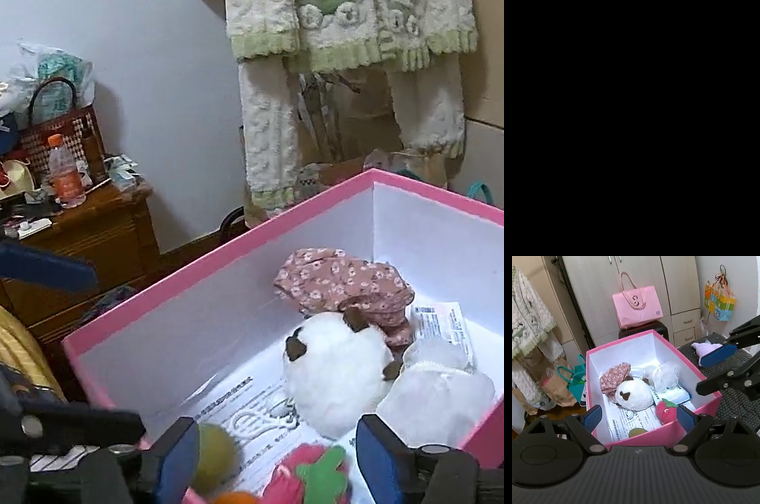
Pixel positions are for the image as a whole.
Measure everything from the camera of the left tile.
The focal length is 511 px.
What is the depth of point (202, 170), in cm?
160.1
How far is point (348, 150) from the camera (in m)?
1.483
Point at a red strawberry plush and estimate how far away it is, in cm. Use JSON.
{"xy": [307, 500], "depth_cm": 24.6}
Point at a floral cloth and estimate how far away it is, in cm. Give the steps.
Pixel: (341, 281)
Opposite edges: (283, 263), (405, 312)
Span in the image = √((405 - 283)² + (312 - 263)²) = 131 px
Physical span ≈ 9.0 cm
Distance from the camera = focal length · physical span / span in the image = 511 · 9.0 / 131 = 35.1 cm
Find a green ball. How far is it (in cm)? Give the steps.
Pixel: (214, 455)
Opposite edges: (213, 491), (220, 426)
Span in the image = √((220 - 213)² + (491 - 426)²) = 65 px
Physical span ≈ 4.3 cm
Distance from the camera = focal length · physical span / span in the image = 511 · 4.3 / 65 = 33.8 cm
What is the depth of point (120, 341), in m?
0.307
